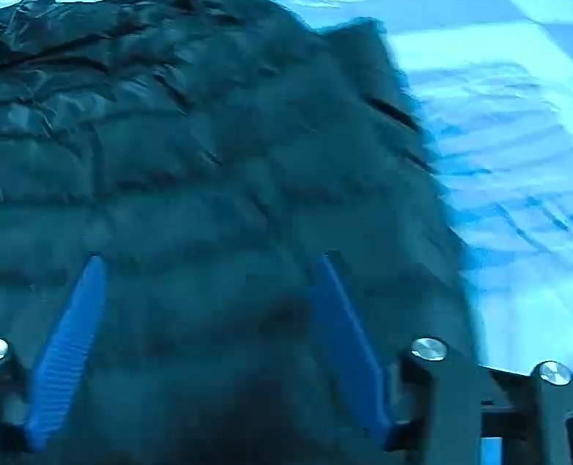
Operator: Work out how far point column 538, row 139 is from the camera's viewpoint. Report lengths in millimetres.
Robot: 221 millimetres
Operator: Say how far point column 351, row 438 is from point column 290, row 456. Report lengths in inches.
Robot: 0.7 inches
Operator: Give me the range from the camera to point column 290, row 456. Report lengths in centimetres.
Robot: 12.6 centimetres
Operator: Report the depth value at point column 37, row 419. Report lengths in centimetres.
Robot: 6.1 centimetres
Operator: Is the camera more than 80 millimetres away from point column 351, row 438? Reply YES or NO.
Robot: YES
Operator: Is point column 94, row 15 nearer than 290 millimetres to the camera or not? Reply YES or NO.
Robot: YES
